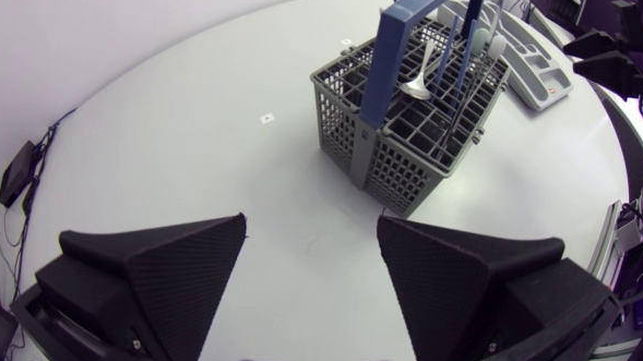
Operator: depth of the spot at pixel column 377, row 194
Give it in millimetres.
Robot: approximately 273 millimetres
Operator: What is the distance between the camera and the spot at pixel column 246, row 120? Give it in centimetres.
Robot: approximately 34.4 centimetres
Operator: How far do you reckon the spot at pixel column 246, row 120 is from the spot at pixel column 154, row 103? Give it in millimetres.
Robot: approximately 216 millimetres
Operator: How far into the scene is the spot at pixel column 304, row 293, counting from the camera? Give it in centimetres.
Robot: approximately 24.1 centimetres
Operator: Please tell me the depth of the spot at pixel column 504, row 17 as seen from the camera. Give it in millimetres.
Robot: approximately 456 millimetres
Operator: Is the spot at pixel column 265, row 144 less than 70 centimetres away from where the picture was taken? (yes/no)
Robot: yes
